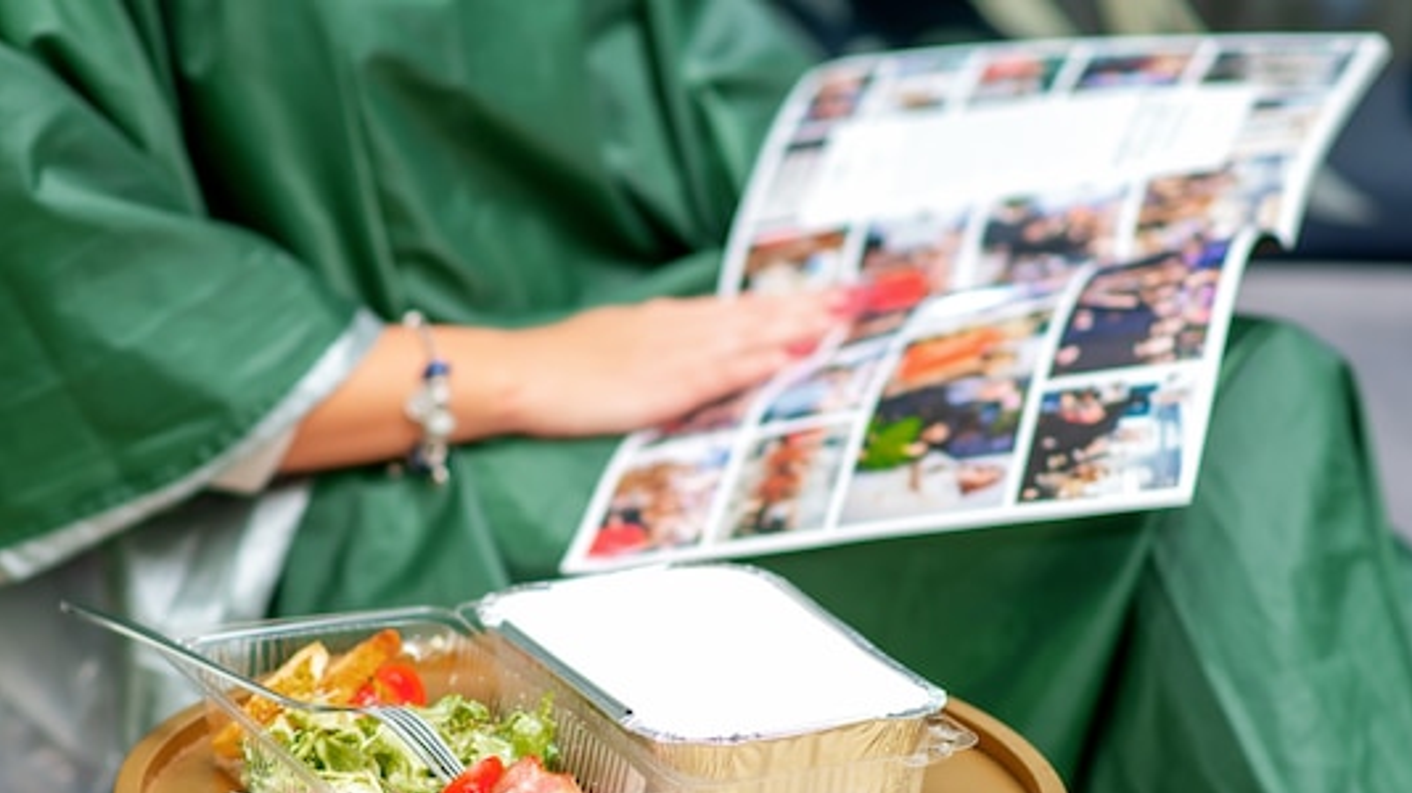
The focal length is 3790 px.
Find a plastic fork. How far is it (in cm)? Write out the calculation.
Position in the image: (215, 670)
Endpoints: (62, 606), (458, 759)
Apparent size = sqrt((458 - 62)^2 + (759 - 606)^2) = 425 px
Physical size ≈ 12.8 cm
Depth = focal length * physical size / apparent size = 3790 * 12.8 / 425 = 114.1 cm
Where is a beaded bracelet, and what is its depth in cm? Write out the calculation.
Position in the image: (432, 408)
Endpoints: (419, 313), (437, 482)
Apparent size = sqrt((437 - 419)^2 + (482 - 313)^2) = 170 px
Physical size ≈ 6.3 cm
Depth = focal length * physical size / apparent size = 3790 * 6.3 / 170 = 140.5 cm
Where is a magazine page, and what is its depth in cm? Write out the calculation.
Position in the image: (992, 289)
Endpoints: (564, 566), (1373, 35)
Apparent size = sqrt((1373 - 564)^2 + (566 - 35)^2) = 968 px
Physical size ≈ 37.3 cm
Depth = focal length * physical size / apparent size = 3790 * 37.3 / 968 = 146.0 cm
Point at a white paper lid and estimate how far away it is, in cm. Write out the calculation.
Position in the image: (707, 651)
Endpoints: (479, 609), (940, 699)
Apparent size = sqrt((940 - 479)^2 + (699 - 609)^2) = 470 px
Physical size ≈ 14.5 cm
Depth = focal length * physical size / apparent size = 3790 * 14.5 / 470 = 116.9 cm
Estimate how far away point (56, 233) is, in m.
1.329
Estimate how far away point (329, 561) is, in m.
1.408
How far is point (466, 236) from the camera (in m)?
1.528
